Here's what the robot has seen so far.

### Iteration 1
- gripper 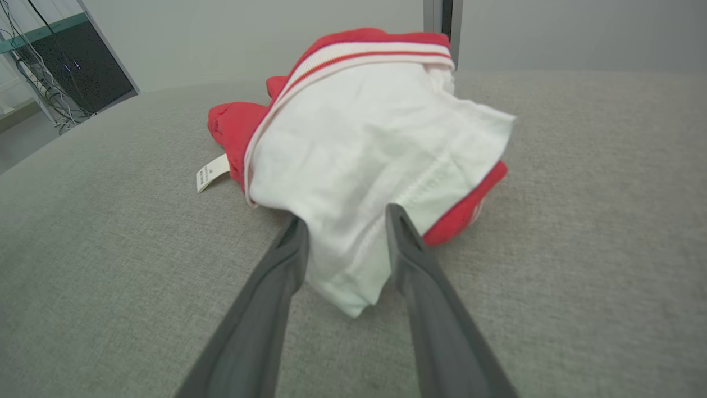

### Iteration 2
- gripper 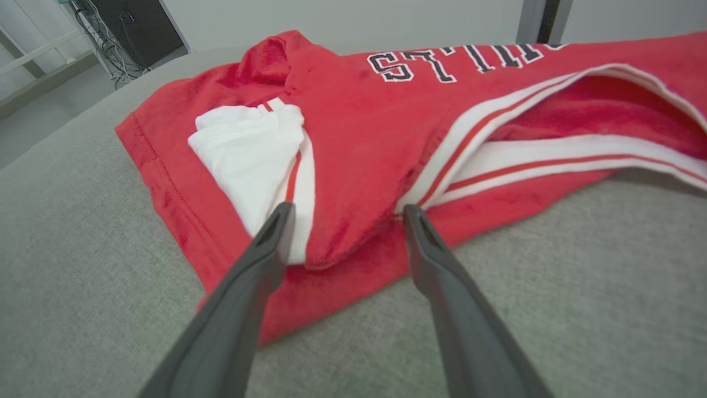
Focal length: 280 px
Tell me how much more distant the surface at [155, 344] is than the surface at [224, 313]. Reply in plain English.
That's about 5.2 cm.
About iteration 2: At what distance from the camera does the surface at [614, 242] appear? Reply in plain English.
Somewhere near 10.5 cm.
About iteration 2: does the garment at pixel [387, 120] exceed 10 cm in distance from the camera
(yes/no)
yes
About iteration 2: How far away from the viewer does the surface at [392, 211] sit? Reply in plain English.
Looks like 10.8 cm.
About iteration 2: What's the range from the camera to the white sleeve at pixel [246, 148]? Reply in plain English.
It's roughly 16.6 cm from the lens.
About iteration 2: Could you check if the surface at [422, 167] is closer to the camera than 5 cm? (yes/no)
no
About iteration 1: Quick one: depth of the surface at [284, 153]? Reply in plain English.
Approximately 12.0 cm.
